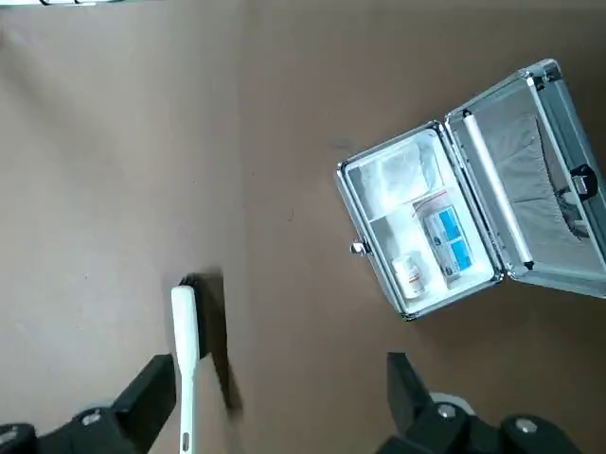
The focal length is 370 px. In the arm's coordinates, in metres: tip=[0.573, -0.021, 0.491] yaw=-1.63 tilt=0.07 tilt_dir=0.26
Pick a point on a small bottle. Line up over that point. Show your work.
Small bottle: pixel (407, 270)
Spot straight below the gripper: (306, 246)
Error right in the picture ≈ 0.148 m
Error up in the picture ≈ -0.023 m
Picture right, in the arm's axes = (cos(yaw), sin(yaw)) = (cos(-1.63), sin(-1.63)) = (-0.059, -0.998)
Picture up, in the arm's axes = (-sin(yaw), cos(yaw)) = (0.998, -0.059)
Move = error right * picture right + error up * picture up = 0.148 * (-0.059, -0.998) + (-0.023) * (0.998, -0.059) = (-0.032, -0.146) m
Goal = tip + move = (0.573, -0.021) + (-0.032, -0.146) = (0.541, -0.167) m
Length of the move = sqrt((-0.032)^2 + (-0.146)^2) = 0.149 m
Already lined up (within 0.02 m)? 0.149 >= 0.02, so no
